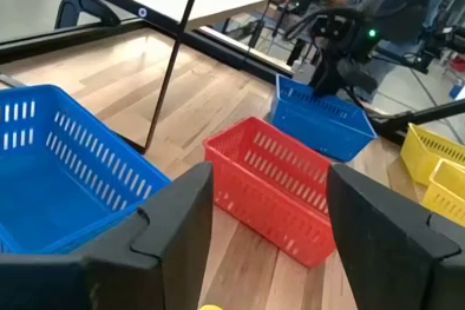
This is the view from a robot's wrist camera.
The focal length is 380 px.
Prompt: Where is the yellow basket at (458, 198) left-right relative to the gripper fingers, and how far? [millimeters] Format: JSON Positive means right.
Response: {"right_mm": 254}

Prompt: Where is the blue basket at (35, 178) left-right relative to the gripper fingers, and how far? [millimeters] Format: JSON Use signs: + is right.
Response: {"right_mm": -177}

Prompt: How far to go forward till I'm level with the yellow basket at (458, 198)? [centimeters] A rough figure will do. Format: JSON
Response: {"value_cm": 31}

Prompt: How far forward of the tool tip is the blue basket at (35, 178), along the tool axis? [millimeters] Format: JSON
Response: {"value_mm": 174}

